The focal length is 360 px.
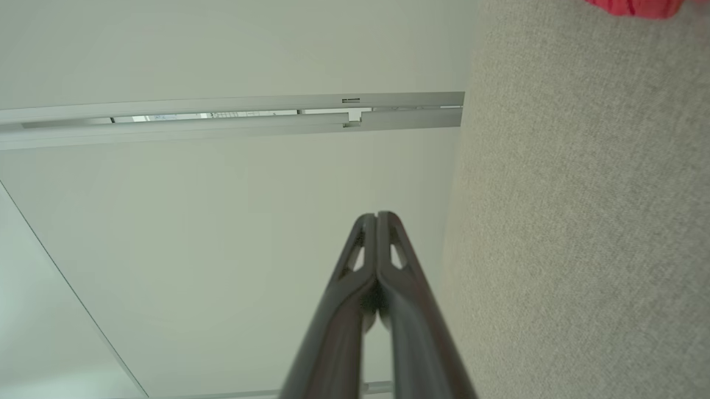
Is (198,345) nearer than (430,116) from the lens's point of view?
No

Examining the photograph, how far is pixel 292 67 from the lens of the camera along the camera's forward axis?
2.212 ft

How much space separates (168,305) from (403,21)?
931 mm

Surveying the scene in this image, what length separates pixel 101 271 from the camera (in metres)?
0.934

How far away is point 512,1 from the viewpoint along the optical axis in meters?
0.260

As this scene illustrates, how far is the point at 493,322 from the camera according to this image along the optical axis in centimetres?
31.4

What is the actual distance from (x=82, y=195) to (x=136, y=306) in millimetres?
364

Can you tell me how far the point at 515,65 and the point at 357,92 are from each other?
1.564 feet

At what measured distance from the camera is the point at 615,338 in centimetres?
16.9

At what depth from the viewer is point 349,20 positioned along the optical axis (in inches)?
24.82

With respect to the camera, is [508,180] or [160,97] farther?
[160,97]

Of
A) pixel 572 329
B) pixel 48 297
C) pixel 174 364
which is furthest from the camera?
pixel 174 364

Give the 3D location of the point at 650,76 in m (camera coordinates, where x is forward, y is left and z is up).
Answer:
(0.142, -0.121, 0.050)

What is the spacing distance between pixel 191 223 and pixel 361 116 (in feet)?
1.544

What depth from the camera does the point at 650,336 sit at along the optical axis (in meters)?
0.149

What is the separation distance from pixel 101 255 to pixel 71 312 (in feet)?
0.844

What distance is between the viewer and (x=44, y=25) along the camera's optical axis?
622 millimetres

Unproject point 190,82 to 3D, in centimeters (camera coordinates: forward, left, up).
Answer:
(68.6, 30.6, 21.9)

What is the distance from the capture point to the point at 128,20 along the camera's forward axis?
2.041 feet

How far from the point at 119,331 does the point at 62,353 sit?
221mm

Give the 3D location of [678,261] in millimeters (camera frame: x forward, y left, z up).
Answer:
(134, -125, -24)

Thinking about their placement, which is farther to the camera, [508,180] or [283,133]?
[283,133]

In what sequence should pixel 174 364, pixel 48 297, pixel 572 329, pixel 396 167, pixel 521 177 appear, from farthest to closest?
pixel 174 364
pixel 48 297
pixel 396 167
pixel 521 177
pixel 572 329
